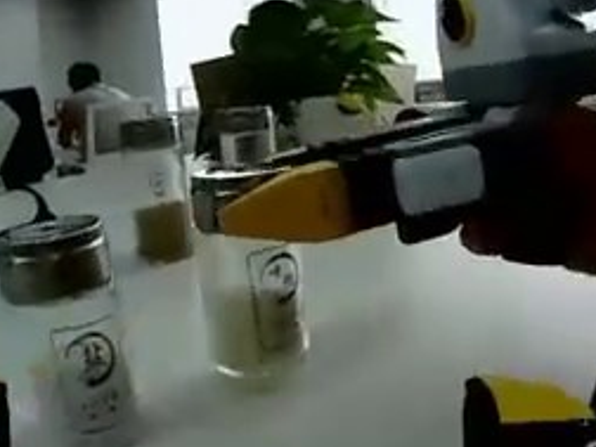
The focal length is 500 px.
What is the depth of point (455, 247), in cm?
37.0
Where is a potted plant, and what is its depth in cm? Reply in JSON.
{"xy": [311, 57], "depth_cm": 101.7}
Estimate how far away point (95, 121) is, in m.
2.69
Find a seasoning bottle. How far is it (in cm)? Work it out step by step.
Position in the image: (249, 277)
Endpoints: (198, 276), (302, 267)
Apparent span = √((302 − 198)² + (276 − 267)²) = 104 px
Real span ≈ 4.4 cm
Distance from the camera = focal length × real span ÷ apparent span = 500 × 4.4 ÷ 104 = 21.2 cm
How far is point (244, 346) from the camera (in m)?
0.20
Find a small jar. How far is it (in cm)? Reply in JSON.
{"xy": [53, 270], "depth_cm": 15.7}
